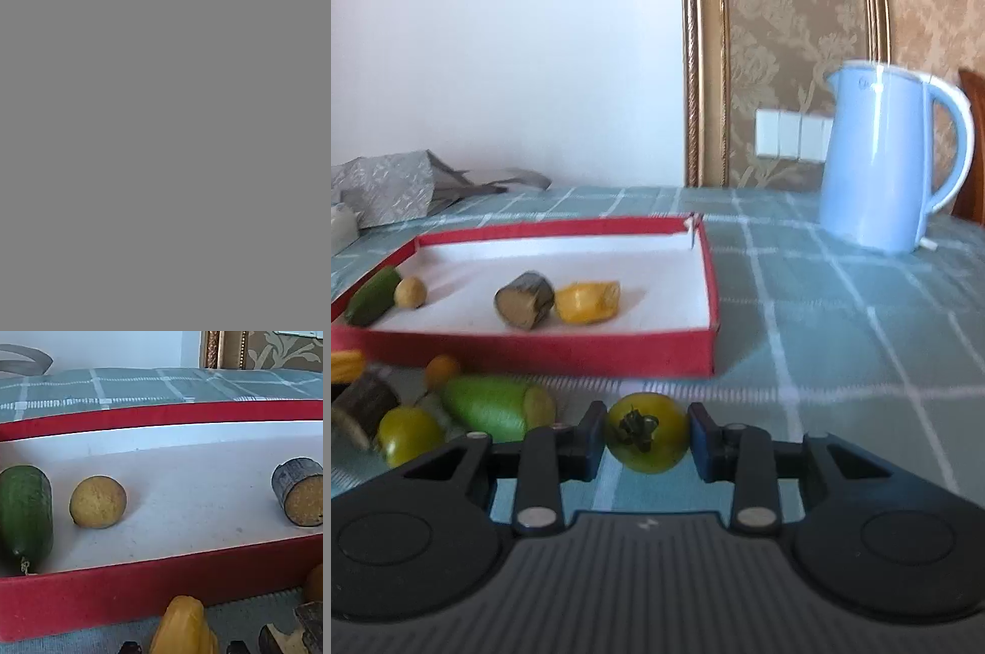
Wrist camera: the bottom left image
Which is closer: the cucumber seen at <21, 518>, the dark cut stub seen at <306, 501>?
The cucumber, by the look of it.
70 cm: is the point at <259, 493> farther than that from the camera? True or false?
false
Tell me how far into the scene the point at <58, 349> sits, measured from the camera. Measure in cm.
Close to 75.8 cm.
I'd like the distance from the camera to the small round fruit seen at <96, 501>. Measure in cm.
The camera is 24.1 cm from the small round fruit seen at <96, 501>.
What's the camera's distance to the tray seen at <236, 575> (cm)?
The tray seen at <236, 575> sits about 19.1 cm away.
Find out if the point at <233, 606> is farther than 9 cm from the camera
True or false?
true
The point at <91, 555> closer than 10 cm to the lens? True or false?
false
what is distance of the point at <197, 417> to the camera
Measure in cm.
Close to 36.5 cm.
